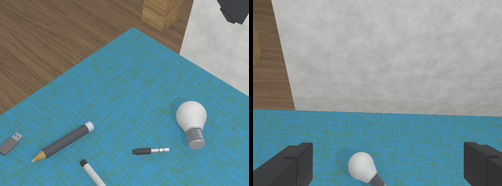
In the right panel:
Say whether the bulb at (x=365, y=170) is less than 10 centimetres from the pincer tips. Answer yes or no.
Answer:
No.
